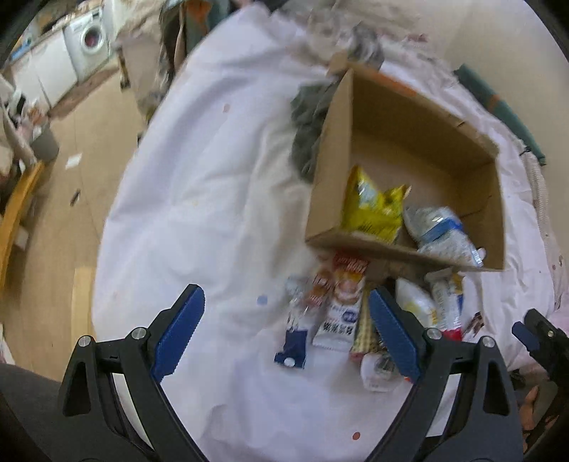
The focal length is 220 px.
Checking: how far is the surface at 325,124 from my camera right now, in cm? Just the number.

25.7

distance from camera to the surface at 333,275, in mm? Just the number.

216

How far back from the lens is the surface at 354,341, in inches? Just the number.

7.7

